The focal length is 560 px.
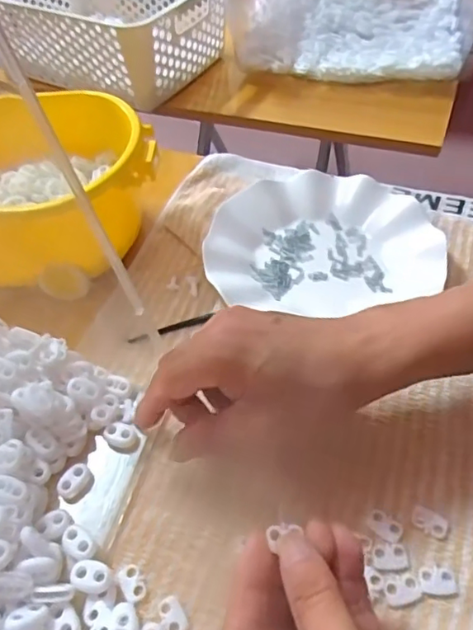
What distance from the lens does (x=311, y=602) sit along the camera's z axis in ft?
0.798

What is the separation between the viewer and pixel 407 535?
1.076 ft

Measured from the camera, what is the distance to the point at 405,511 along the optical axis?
33.5 centimetres

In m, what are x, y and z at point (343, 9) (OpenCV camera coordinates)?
(0.152, -0.434, 0.766)

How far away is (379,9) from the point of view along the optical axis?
0.775 meters

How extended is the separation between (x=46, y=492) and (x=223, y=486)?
0.349 ft

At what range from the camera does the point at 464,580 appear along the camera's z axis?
1.030 feet

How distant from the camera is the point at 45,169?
485 millimetres

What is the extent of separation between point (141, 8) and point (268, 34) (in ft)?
0.677

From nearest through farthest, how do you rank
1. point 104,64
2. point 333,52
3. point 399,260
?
point 399,260 → point 104,64 → point 333,52

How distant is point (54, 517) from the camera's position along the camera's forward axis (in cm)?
33.1

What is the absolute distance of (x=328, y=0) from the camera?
30.22 inches

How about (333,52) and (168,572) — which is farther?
(333,52)

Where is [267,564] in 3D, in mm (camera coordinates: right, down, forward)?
(13, 114, 272)

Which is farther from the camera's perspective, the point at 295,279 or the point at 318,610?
the point at 295,279

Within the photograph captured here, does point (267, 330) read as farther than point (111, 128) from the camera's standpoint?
No

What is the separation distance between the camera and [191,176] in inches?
21.33

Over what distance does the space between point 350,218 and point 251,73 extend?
0.288m

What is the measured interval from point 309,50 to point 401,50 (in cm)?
11.4

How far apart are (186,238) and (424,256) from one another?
0.642 feet

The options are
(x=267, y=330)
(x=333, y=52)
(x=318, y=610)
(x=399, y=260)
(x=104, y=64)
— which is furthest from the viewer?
(x=333, y=52)

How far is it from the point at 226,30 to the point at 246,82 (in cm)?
7.6

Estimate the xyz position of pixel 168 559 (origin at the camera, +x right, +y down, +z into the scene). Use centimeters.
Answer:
(-3.9, 13.6, 32.7)
